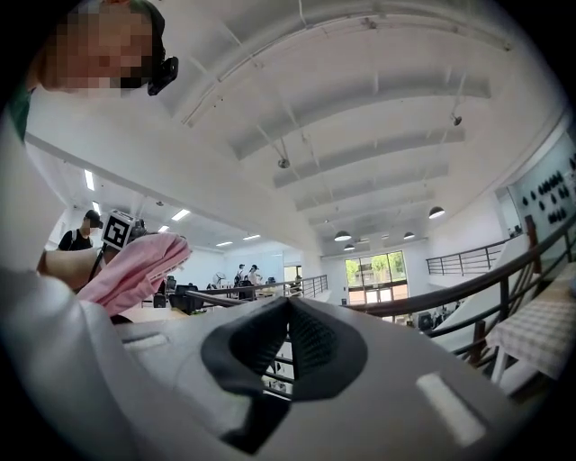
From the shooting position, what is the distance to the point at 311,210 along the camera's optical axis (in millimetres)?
5572

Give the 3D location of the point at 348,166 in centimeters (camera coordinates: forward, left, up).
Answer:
(336.0, -164.1, 171.8)

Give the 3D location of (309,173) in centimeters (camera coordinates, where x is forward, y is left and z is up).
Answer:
(351.0, -54.9, 150.4)

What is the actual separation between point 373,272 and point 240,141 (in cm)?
851.4

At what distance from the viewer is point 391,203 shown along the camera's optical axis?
183.83 inches

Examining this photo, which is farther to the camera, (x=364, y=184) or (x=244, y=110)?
(x=364, y=184)

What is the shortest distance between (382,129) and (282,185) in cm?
294.9

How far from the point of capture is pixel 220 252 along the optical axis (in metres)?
7.059

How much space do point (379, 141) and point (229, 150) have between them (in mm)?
3482

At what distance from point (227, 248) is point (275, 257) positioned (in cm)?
262.5

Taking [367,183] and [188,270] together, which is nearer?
[367,183]

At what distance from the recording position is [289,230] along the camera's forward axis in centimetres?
473.8

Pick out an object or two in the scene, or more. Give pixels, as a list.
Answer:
- pink clothing (136, 269)

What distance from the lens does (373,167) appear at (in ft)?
11.063

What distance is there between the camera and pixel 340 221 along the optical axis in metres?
6.256

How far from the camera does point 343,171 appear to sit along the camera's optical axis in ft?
11.769

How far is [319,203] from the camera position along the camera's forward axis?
4901 mm

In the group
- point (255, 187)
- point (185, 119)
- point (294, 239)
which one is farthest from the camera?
point (294, 239)
